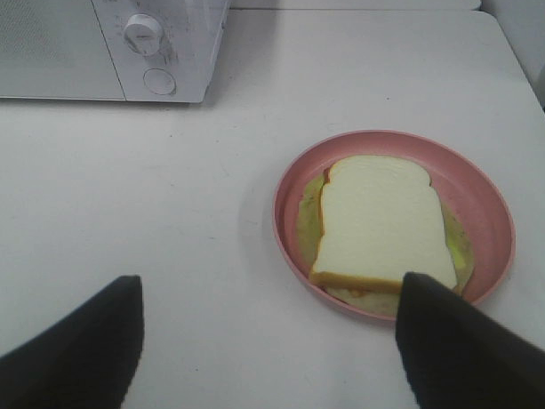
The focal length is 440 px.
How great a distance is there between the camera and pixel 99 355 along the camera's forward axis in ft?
0.30

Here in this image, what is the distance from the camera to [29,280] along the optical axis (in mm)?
396

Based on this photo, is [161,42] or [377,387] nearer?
[377,387]

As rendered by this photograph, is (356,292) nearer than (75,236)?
Yes

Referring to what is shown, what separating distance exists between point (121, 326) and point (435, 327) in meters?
0.07

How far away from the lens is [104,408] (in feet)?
0.31

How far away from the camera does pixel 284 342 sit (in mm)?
352

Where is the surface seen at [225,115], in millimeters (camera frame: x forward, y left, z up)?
(527, 56, 107)

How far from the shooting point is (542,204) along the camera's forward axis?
1.409 feet

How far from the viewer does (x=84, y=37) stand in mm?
459

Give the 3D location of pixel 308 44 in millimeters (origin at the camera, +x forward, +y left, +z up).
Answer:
(616, -50, 224)

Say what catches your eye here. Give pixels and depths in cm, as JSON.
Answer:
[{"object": "round pink plate", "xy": [493, 204], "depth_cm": 40.4}]

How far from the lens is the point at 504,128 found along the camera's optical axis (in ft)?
1.63

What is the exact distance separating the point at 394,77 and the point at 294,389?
0.40 m

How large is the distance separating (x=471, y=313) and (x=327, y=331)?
0.893 ft

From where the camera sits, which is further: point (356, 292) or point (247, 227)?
point (247, 227)

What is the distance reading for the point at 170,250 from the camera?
16.12 inches

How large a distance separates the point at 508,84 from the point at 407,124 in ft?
0.50
